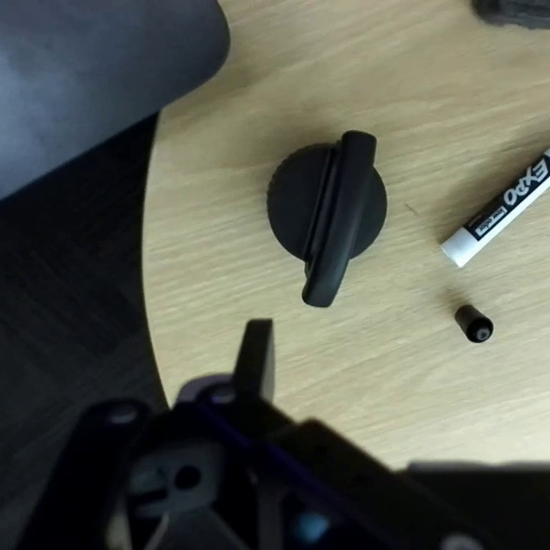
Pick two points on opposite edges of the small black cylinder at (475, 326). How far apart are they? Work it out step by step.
Physical size ≈ 2.6 cm
Edge pixels: (458, 309), (488, 338)
Size in pixels = √((488 - 458)² + (338 - 309)²) = 42 px
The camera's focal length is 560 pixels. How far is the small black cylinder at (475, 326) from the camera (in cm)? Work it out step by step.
Depth = focal length · physical size / size in pixels = 560 · 2.6 / 42 = 34.7 cm
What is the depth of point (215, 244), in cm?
33.7
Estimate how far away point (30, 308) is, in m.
1.10
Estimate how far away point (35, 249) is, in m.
1.06
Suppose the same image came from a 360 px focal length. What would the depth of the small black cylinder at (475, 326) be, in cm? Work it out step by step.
Depth = focal length · physical size / size in pixels = 360 · 2.6 / 42 = 22.3 cm
